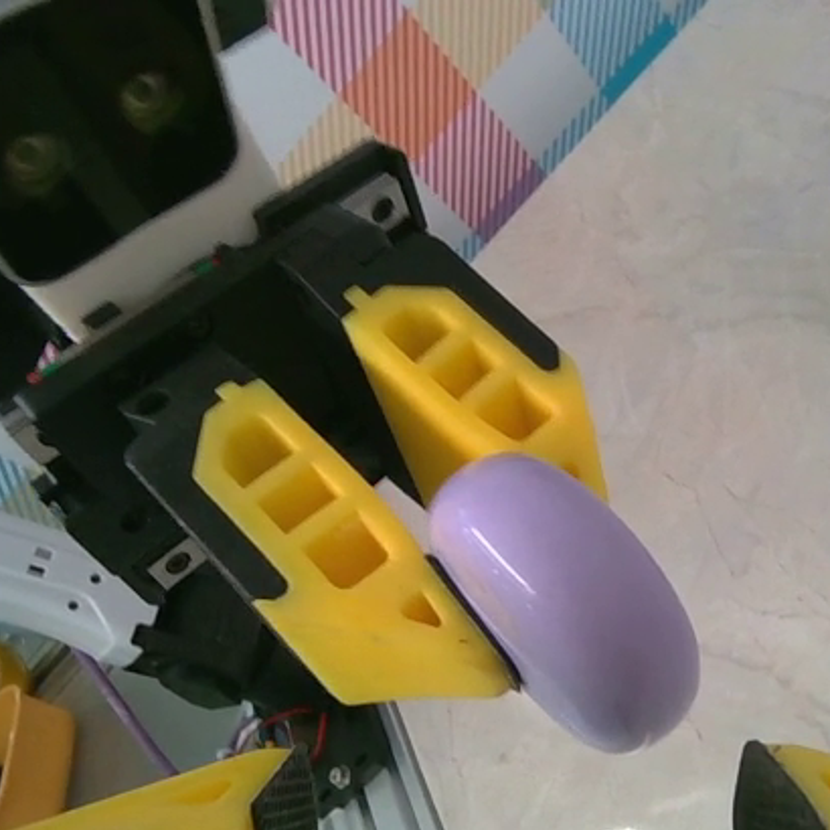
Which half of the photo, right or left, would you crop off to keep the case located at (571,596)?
Left.
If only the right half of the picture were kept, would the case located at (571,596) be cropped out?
No.
